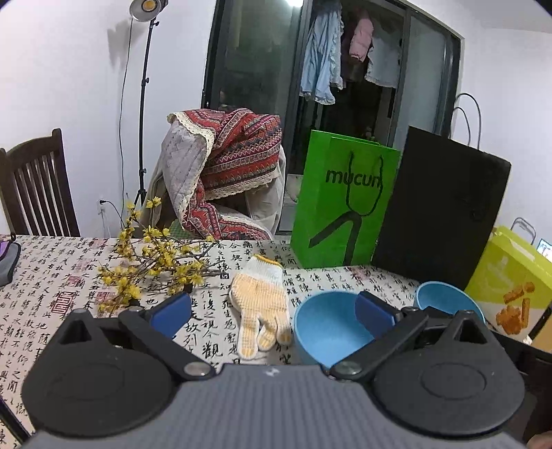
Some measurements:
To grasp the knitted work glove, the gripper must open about 9 cm.
